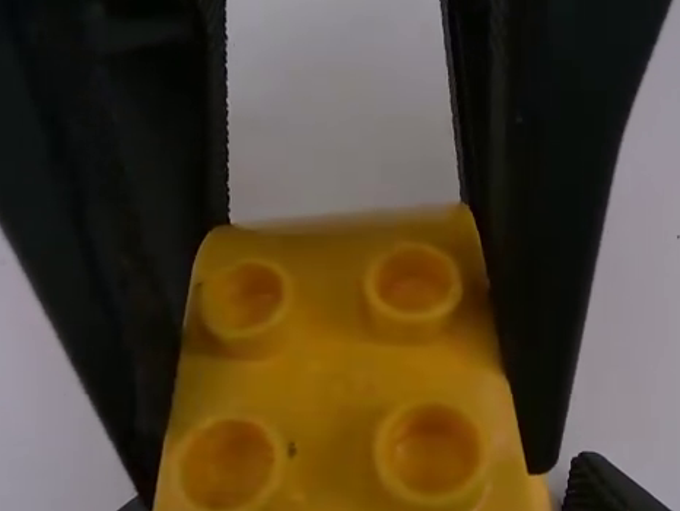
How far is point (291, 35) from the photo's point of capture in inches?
7.58

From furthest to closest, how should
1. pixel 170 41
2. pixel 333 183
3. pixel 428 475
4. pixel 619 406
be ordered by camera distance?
pixel 333 183, pixel 619 406, pixel 170 41, pixel 428 475

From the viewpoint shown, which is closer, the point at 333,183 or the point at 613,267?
the point at 613,267

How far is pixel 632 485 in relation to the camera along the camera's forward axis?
69mm

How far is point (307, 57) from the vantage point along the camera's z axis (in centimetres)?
18.4

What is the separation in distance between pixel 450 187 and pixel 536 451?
9.3 cm

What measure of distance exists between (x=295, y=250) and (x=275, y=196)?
0.09 metres

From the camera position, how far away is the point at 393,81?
0.17 metres

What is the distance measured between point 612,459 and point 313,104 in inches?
4.80

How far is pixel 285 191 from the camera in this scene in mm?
149

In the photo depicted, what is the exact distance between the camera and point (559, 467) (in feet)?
0.32

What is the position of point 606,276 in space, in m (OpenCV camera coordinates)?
(0.059, 0.005, 0.121)

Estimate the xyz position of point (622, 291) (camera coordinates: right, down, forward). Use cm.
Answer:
(6.1, 0.8, 11.8)

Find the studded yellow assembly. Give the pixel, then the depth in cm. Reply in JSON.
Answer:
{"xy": [346, 381], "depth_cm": 5.3}

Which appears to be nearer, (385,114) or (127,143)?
(127,143)

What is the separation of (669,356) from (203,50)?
0.331 feet

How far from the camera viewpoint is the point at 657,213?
0.13m

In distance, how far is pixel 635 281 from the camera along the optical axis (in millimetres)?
119
